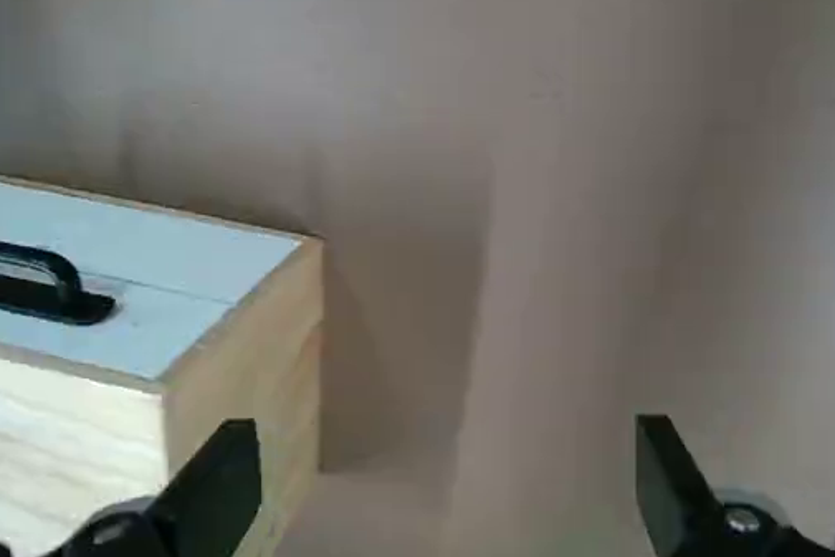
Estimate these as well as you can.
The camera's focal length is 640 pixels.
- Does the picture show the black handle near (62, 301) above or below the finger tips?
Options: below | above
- above
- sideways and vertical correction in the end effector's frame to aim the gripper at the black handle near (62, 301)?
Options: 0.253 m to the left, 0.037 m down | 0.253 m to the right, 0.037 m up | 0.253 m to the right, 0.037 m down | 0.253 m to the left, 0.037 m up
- 0.253 m to the left, 0.037 m down
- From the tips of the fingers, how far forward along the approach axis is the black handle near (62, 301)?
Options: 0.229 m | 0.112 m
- 0.229 m
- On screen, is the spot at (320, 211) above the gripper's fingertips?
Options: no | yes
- yes
